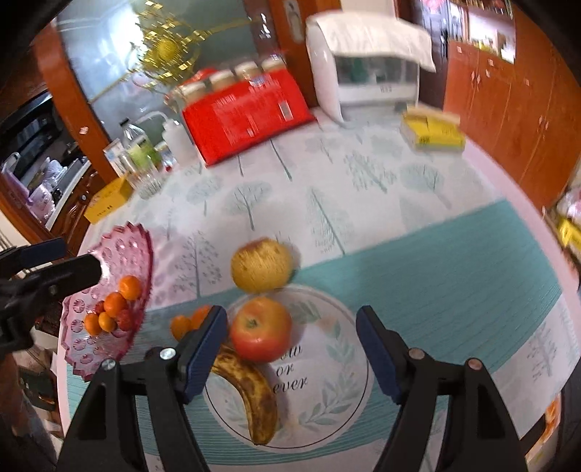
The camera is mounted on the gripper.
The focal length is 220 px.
the spot at <391, 224> distance from viewpoint (cm)	29.9
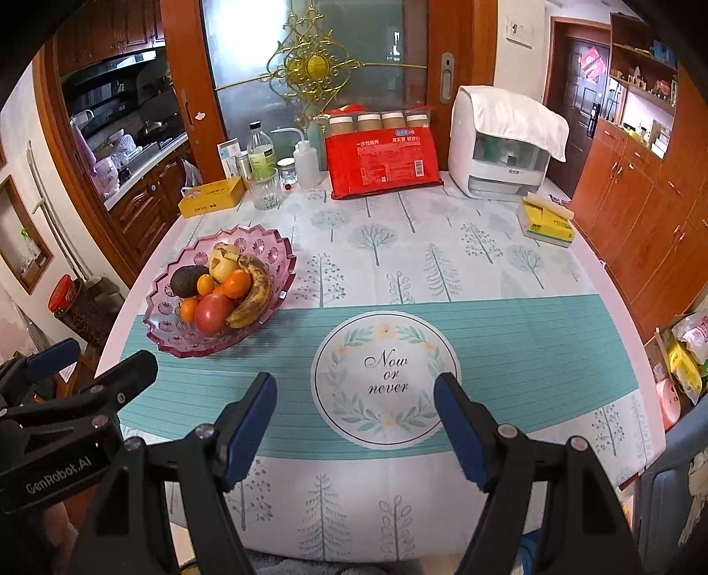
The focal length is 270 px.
the spot at <187, 176> distance from viewpoint (cm)	153.0
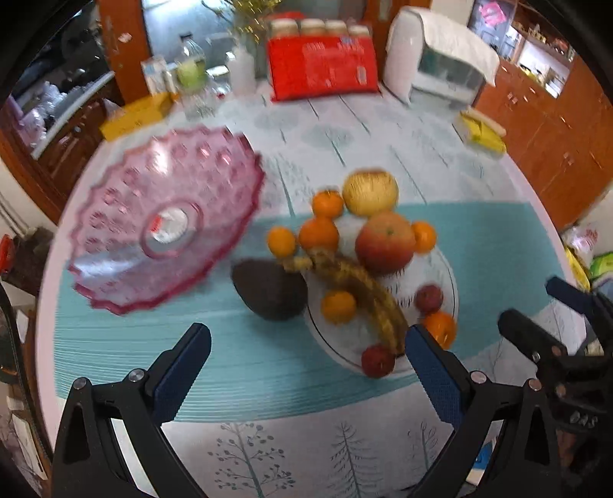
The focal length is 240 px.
the spot at <494, 358> distance from viewpoint (cm)	22.1
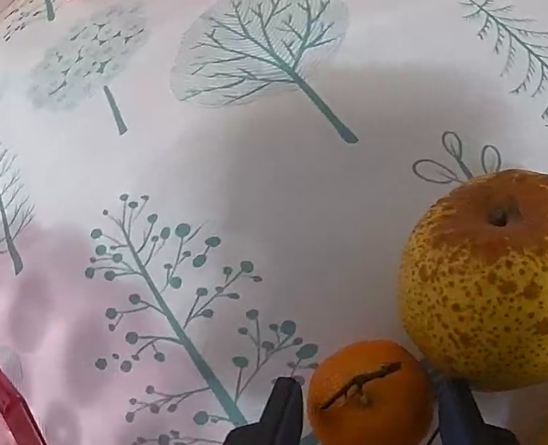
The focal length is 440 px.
the spot at <439, 83> distance from viewpoint (cm)	18.7
